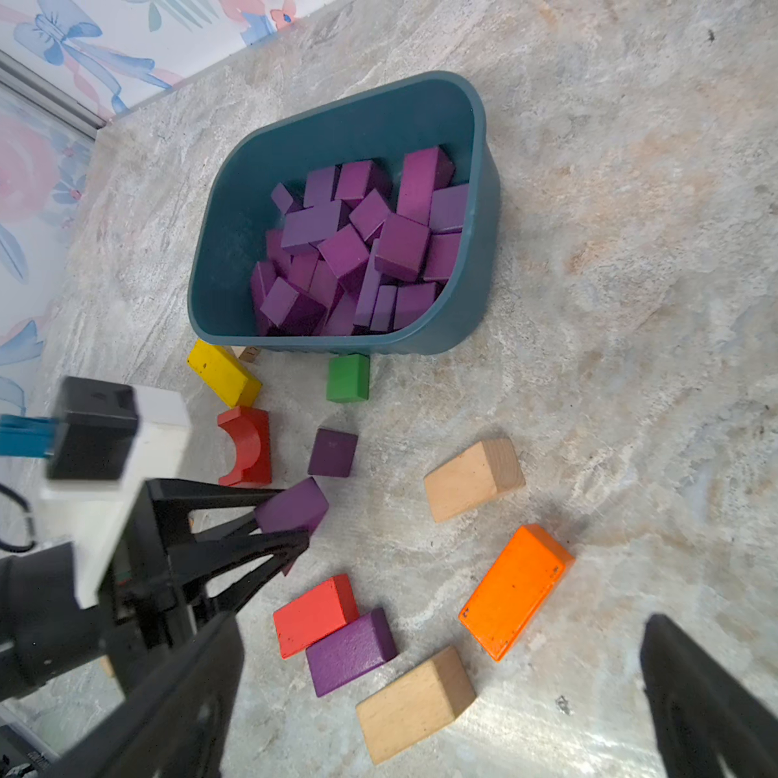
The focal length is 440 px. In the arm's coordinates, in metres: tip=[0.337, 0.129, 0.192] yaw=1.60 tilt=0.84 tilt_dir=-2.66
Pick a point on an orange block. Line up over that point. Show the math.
Orange block: at (533, 563)
Going straight down, the gripper lands at: (592, 565)
Error right in the picture ≈ -0.027 m
Error up in the picture ≈ 0.002 m
Picture right, in the arm's axes = (cos(yaw), sin(yaw)) = (cos(1.60), sin(1.60)) = (-0.029, 1.000)
Picture up, in the arm's axes = (-sin(yaw), cos(yaw)) = (-1.000, -0.029)
Move = error right · picture right + error up · picture up = -0.027 · (-0.029, 1.000) + 0.002 · (-1.000, -0.029) = (-0.001, -0.027) m
Goal = tip + move = (0.337, 0.129) + (-0.001, -0.027) = (0.336, 0.102) m
Distance to move = √((-0.001)² + (-0.027)²) = 0.027 m
Lined up before the move (within 0.02 m)? 0.027 ≥ 0.02, so no
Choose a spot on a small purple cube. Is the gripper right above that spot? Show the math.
Small purple cube: at (360, 646)
Going straight down, the gripper lands at: (592, 565)
Error right in the picture ≈ -0.151 m
Error up in the picture ≈ -0.053 m
Picture right, in the arm's axes = (cos(yaw), sin(yaw)) = (cos(1.60), sin(1.60)) = (-0.029, 1.000)
Picture up, in the arm's axes = (-sin(yaw), cos(yaw)) = (-1.000, -0.029)
Move = error right · picture right + error up · picture up = -0.151 · (-0.029, 1.000) + (-0.053) · (-1.000, -0.029) = (0.057, -0.149) m
Goal = tip + move = (0.337, 0.129) + (0.057, -0.149) = (0.394, -0.020) m
Distance to move = √(0.057² + (-0.149)²) = 0.160 m
Lined up (within 0.02 m)? 0.160 ≥ 0.02, so no
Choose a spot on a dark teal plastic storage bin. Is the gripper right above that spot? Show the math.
Dark teal plastic storage bin: at (421, 111)
Going straight down, the gripper lands at: (592, 565)
Error right in the picture ≈ -0.075 m
Error up in the picture ≈ 0.261 m
Picture right, in the arm's axes = (cos(yaw), sin(yaw)) = (cos(1.60), sin(1.60)) = (-0.029, 1.000)
Picture up, in the arm's axes = (-sin(yaw), cos(yaw)) = (-1.000, -0.029)
Move = error right · picture right + error up · picture up = -0.075 · (-0.029, 1.000) + 0.261 · (-1.000, -0.029) = (-0.259, -0.083) m
Goal = tip + move = (0.337, 0.129) + (-0.259, -0.083) = (0.078, 0.046) m
Distance to move = √((-0.259)² + (-0.083)²) = 0.272 m
Lined up (within 0.02 m)? 0.272 ≥ 0.02, so no
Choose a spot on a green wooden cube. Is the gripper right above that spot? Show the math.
Green wooden cube: at (347, 368)
Going straight down, the gripper lands at: (592, 565)
Error right in the picture ≈ -0.170 m
Error up in the picture ≈ 0.127 m
Picture right, in the arm's axes = (cos(yaw), sin(yaw)) = (cos(1.60), sin(1.60)) = (-0.029, 1.000)
Picture up, in the arm's axes = (-sin(yaw), cos(yaw)) = (-1.000, -0.029)
Move = error right · picture right + error up · picture up = -0.170 · (-0.029, 1.000) + 0.127 · (-1.000, -0.029) = (-0.122, -0.174) m
Goal = tip + move = (0.337, 0.129) + (-0.122, -0.174) = (0.215, -0.045) m
Distance to move = √((-0.122)² + (-0.174)²) = 0.213 m
Lined up (within 0.02 m)? 0.213 ≥ 0.02, so no
